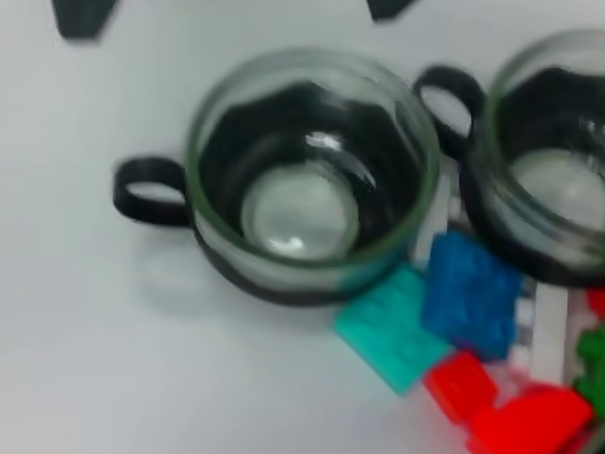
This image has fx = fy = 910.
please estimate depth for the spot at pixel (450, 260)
11.3 inches.
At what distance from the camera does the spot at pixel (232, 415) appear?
11.0 inches.
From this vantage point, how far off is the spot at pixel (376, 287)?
11.4 inches.
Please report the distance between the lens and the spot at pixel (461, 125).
12.9 inches.
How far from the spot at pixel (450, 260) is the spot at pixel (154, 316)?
3.7 inches.
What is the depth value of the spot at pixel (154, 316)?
11.5 inches.
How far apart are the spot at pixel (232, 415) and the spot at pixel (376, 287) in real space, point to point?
2.4 inches.
